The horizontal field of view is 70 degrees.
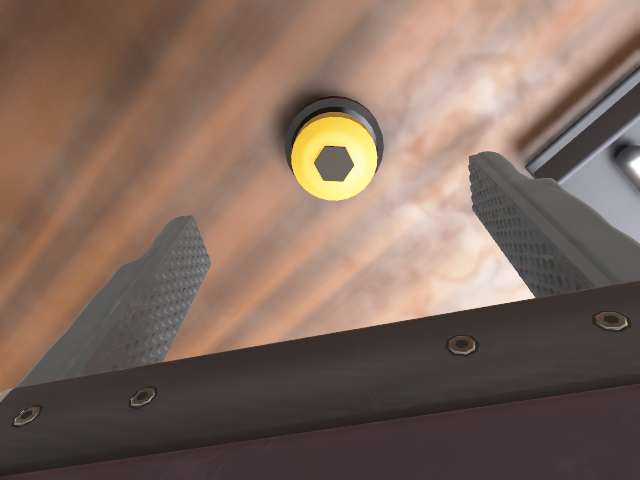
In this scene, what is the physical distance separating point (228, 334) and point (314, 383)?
297 millimetres

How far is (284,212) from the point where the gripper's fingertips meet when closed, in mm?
123

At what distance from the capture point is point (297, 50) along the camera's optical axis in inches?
10.27

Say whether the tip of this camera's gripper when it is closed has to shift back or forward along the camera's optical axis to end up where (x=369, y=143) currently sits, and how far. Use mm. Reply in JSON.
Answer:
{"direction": "forward", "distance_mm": 64}

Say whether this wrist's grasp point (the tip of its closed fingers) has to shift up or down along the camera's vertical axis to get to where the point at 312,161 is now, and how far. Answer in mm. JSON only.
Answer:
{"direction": "up", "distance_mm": 32}

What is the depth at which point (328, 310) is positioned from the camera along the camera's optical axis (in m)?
0.339

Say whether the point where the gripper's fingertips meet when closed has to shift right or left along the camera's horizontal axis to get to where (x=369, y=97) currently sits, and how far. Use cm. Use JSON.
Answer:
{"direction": "right", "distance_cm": 2.5}

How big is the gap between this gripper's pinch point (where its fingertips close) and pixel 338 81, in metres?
0.116

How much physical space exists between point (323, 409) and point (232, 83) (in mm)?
243

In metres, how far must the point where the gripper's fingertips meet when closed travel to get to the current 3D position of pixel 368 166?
0.077

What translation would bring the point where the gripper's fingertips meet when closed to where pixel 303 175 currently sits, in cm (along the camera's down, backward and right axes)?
(-2.5, -7.0, -1.4)

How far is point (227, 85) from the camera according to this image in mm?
270

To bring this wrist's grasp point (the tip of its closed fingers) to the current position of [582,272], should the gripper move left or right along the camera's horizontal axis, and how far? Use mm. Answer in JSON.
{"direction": "right", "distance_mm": 49}

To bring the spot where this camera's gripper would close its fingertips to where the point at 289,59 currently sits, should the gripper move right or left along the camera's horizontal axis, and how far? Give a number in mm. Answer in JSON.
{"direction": "left", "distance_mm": 22}

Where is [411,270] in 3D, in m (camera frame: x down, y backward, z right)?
(0.021, -0.322, 0.064)

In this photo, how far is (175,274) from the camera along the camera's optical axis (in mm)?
161

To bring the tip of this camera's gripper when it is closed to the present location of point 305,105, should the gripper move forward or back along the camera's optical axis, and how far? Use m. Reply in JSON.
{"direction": "forward", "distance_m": 0.089}

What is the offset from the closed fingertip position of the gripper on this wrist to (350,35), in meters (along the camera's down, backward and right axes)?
(-0.104, -0.071, 0.012)

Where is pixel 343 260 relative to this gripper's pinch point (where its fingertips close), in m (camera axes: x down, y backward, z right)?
(0.025, -0.134, 0.012)

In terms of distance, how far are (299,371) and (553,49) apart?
263 millimetres
